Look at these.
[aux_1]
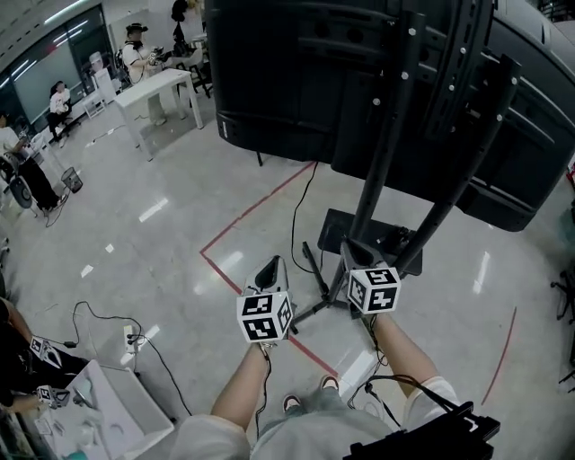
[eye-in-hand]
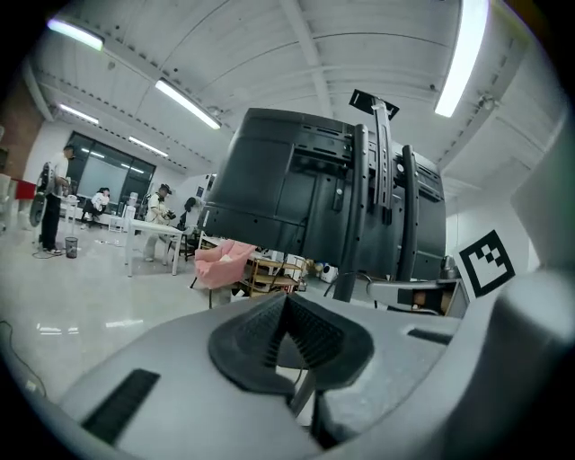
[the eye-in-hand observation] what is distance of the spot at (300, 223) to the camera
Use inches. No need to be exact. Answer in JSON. {"estimate_in": 18}
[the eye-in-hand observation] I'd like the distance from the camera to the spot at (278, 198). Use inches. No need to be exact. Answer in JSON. {"estimate_in": 19}
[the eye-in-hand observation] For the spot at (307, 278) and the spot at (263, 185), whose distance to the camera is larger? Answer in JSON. {"estimate": "spot at (307, 278)"}
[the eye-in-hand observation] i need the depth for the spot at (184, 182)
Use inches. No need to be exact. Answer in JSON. {"estimate_in": 182}
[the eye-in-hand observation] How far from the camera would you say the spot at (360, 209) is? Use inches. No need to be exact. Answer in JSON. {"estimate_in": 14}
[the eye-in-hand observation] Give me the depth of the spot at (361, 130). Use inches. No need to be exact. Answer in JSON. {"estimate_in": 15}
